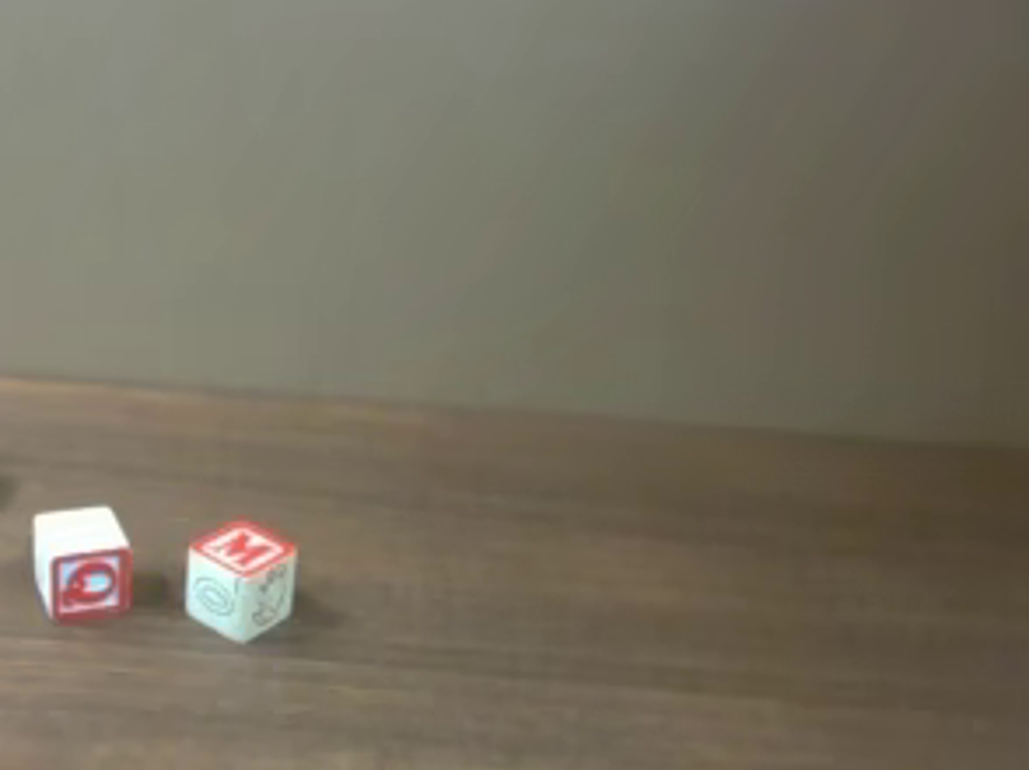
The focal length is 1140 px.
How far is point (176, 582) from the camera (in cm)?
45.6
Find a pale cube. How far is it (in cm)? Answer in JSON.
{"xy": [239, 579], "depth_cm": 41.7}
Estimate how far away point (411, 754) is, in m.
0.38
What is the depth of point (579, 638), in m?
0.46
